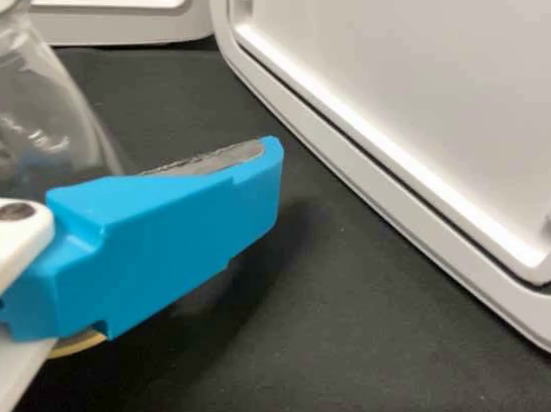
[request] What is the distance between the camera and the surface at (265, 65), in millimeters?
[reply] around 231 millimeters
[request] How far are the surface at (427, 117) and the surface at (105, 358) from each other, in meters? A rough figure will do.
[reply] around 0.14 meters
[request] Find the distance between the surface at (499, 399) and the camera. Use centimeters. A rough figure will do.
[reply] around 15 centimeters
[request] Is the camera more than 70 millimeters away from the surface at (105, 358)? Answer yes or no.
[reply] yes
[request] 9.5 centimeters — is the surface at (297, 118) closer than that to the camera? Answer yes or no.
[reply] no
